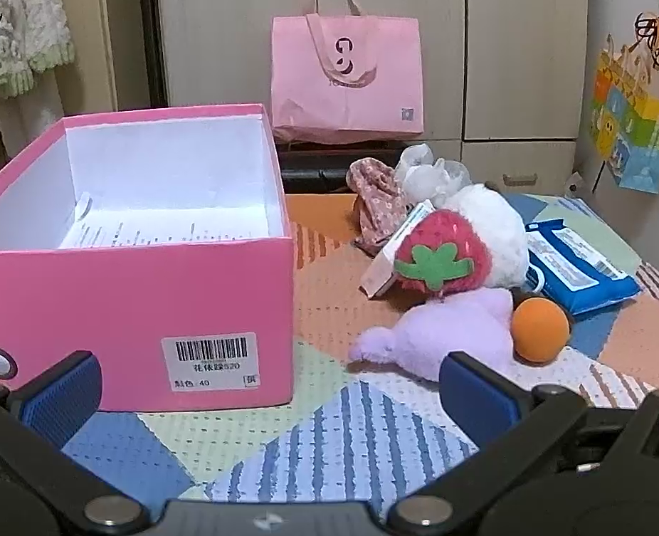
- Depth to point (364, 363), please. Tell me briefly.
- Seen from the camera, point (364, 363) lies at a depth of 34 cm.
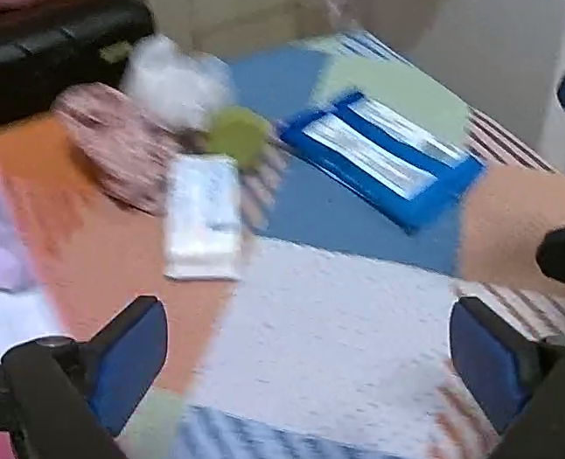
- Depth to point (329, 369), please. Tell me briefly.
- Seen from the camera, point (329, 369) lies at a depth of 33 cm.
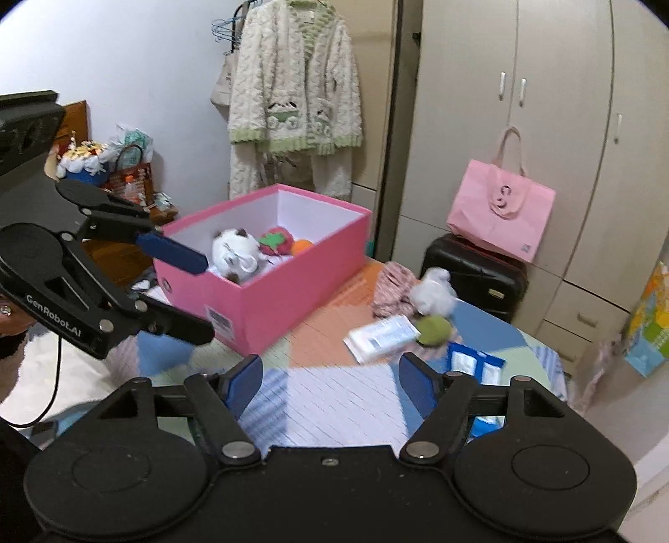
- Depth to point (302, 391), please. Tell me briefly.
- Seen from the camera, point (302, 391) lies at a depth of 33 cm.
